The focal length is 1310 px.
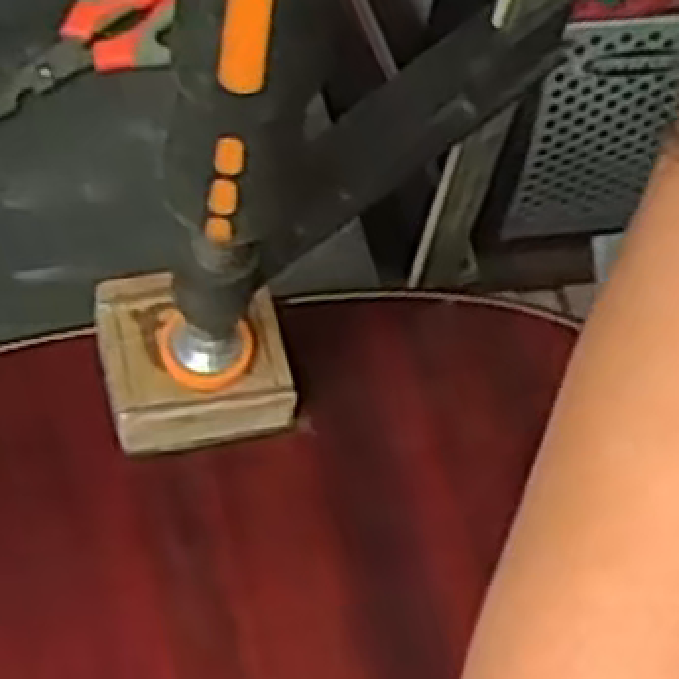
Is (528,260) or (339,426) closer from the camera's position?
(339,426)

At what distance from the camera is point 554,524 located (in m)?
0.287

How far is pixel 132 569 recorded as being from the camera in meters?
0.382

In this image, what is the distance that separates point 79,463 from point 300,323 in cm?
8.7

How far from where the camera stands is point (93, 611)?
372 mm

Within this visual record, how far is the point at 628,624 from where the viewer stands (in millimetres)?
266

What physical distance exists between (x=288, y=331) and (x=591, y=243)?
2.181 ft

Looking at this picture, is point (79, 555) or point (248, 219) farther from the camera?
point (79, 555)

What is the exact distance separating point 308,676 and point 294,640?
1.1cm

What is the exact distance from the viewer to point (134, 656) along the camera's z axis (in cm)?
36.8

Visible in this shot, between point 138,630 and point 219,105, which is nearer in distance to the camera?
point 219,105

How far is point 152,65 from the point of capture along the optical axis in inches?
24.61

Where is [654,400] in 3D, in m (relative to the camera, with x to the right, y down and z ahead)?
(0.067, 0.013, 0.286)

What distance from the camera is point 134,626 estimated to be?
373 mm

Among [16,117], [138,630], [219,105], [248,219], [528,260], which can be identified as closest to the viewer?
[219,105]

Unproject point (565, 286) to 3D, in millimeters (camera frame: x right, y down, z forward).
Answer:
(181, -43, 1061)

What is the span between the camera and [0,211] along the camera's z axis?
575 millimetres

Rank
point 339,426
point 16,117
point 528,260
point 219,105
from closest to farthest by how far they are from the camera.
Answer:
point 219,105 < point 339,426 < point 16,117 < point 528,260

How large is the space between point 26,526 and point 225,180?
13.9 cm

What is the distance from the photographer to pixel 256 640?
14.77 inches

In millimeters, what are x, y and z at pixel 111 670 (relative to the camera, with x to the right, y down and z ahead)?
(-64, 93, 365)

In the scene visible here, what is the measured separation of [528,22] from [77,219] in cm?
24.4

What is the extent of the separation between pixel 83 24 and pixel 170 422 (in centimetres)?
30.5
